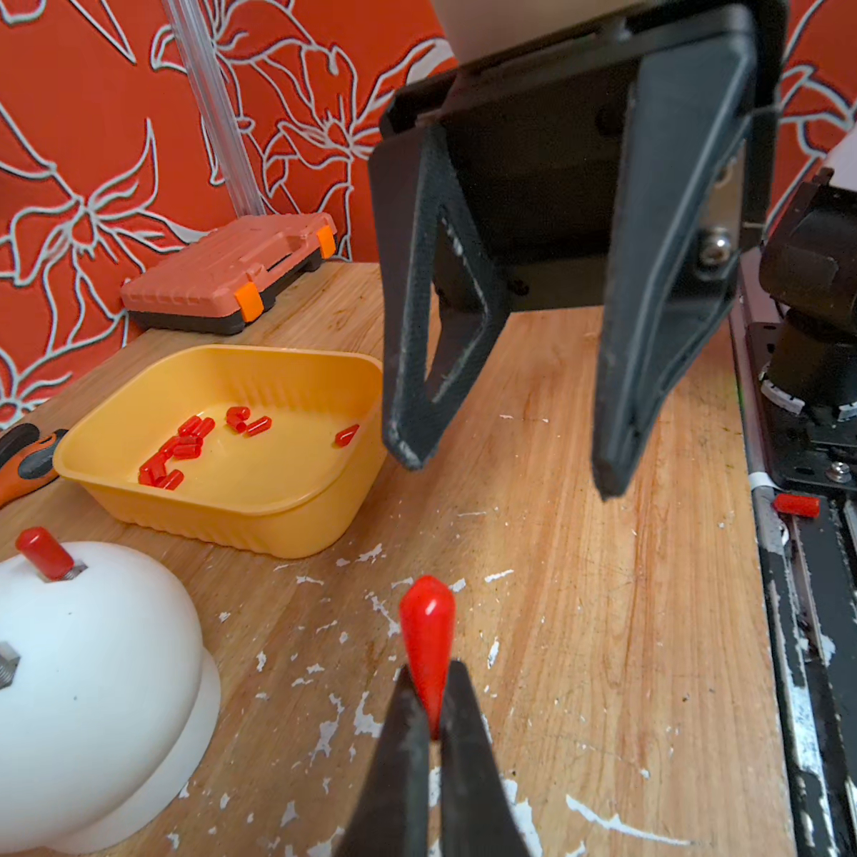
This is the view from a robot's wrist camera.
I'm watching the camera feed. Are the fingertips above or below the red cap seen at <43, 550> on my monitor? below
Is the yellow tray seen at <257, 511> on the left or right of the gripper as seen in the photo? left
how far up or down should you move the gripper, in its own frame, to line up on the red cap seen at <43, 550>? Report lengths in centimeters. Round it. 5 down
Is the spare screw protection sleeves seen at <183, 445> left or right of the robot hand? left
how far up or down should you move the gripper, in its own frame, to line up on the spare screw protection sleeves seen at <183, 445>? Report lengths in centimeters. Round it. 13 down
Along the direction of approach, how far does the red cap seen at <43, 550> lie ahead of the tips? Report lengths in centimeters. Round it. 9
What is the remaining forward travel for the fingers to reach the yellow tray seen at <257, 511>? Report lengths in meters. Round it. 0.17
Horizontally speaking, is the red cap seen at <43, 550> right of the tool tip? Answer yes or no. no
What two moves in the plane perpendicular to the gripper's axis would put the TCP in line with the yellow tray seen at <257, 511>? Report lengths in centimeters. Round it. 10 left, 9 down
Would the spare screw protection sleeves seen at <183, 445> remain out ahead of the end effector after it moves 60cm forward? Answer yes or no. no
